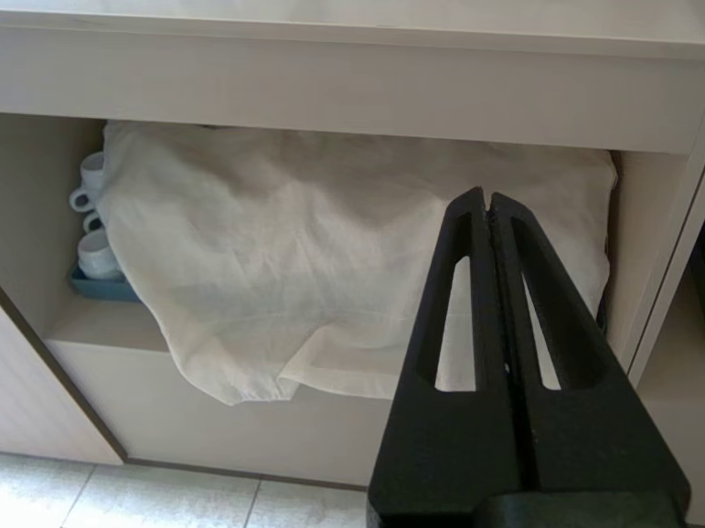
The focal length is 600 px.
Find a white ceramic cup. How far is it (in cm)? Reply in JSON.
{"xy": [95, 255], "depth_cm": 87.4}
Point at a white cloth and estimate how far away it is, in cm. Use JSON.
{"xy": [274, 223], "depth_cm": 78.7}
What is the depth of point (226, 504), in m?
1.068
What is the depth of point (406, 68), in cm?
48.8
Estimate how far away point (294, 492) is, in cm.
108.1
